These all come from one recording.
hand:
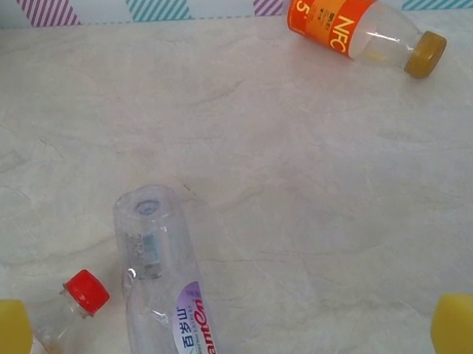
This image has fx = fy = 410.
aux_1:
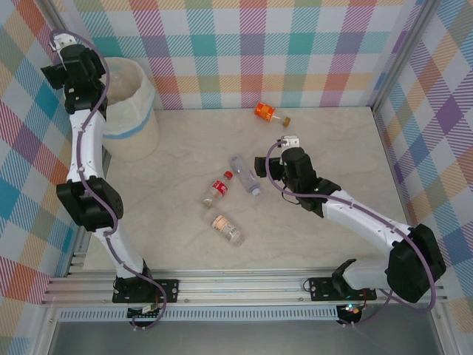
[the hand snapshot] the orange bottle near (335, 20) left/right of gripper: right
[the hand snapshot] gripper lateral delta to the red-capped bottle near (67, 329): 12.2 cm to the left
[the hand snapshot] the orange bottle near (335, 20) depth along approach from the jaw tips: 34.3 cm
